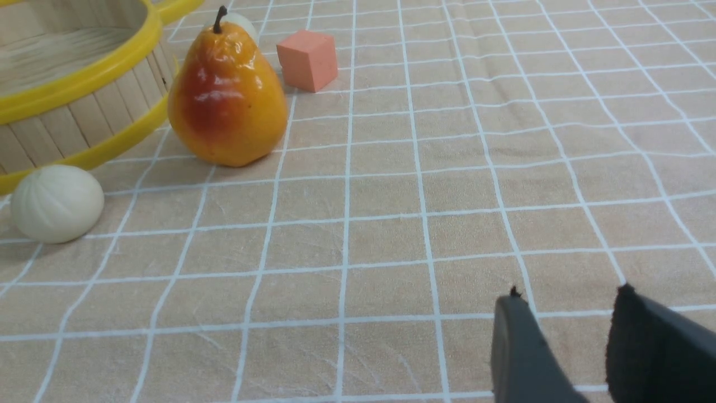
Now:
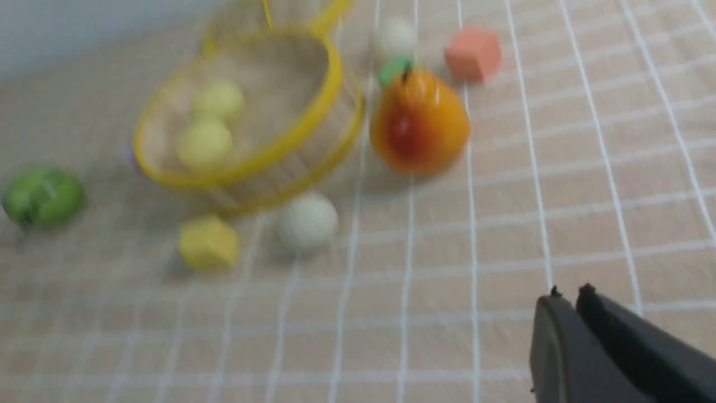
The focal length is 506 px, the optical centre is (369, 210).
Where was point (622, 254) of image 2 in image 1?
[423, 261]
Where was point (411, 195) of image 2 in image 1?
[206, 187]
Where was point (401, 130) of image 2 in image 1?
[202, 93]
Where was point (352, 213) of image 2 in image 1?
[127, 201]
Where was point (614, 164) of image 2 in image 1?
[426, 177]
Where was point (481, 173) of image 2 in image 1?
[290, 174]
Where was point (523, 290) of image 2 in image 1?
[312, 297]
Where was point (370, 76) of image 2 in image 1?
hidden
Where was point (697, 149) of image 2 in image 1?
[505, 171]
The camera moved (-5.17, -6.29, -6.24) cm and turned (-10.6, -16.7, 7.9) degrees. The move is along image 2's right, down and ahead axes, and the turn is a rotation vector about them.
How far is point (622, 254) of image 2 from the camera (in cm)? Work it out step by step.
In image 1: (423, 261)
Lens distortion: small
Corrected for the turn = (423, 261) rotated by (10.6, 16.7, -7.9) degrees = (582, 148)
Shift in y = 148 - 254 = -106 px
Pixels from centre = 148 - 210 = -62 px
Depth = (focal length · move down - pixels from centre · move ahead) / shift = (506 · (-6.29) - (-62) · (-6.24)) / (-106) = (-3182.74 - 386.88) / (-106) = -3569.62 / (-106) = 33.7 cm
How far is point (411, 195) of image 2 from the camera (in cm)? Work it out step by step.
In image 1: (206, 187)
Lens distortion: small
Corrected for the turn = (206, 187) rotated by (10.6, 16.7, -7.9) degrees = (349, 107)
Shift in y = 107 - 195 = -88 px
Pixels from centre = 107 - 210 = -103 px
Depth = (focal length · move down - pixels from centre · move ahead) / shift = (506 · (-6.29) - (-103) · (-6.24)) / (-88) = (-3182.74 - 642.72) / (-88) = -3825.46 / (-88) = 43.5 cm
